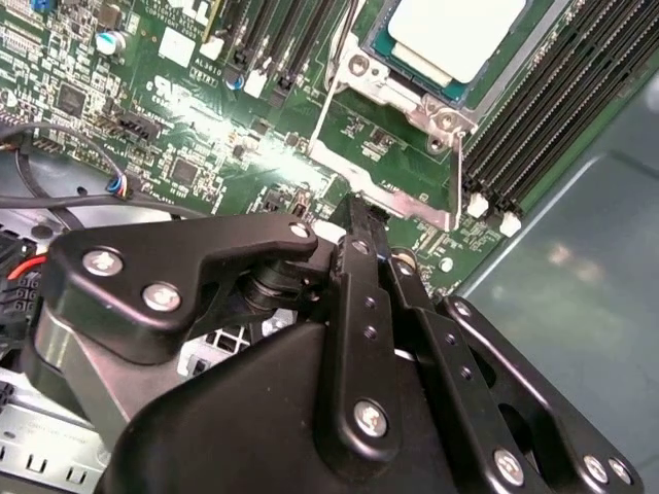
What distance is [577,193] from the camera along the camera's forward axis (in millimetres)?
188

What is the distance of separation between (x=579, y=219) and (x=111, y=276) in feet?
0.616

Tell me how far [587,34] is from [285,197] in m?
0.150

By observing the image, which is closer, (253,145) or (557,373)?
(557,373)

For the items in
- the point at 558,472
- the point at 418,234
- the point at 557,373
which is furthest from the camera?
the point at 418,234

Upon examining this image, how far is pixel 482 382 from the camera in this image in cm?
8.6

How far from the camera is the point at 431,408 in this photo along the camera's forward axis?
81 mm

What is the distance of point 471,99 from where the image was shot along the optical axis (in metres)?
0.181

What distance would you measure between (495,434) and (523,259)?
14.9 cm

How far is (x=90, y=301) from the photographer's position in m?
0.062

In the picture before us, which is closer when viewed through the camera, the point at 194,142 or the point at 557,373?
the point at 557,373

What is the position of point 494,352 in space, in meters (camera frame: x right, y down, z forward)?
(0.044, 0.028, 0.106)

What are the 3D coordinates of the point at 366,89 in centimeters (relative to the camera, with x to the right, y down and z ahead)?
(1.7, -6.7, 17.6)

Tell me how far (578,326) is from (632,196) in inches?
2.24

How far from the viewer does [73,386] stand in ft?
0.223

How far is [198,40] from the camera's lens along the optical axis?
0.173 m

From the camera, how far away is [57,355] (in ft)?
0.226

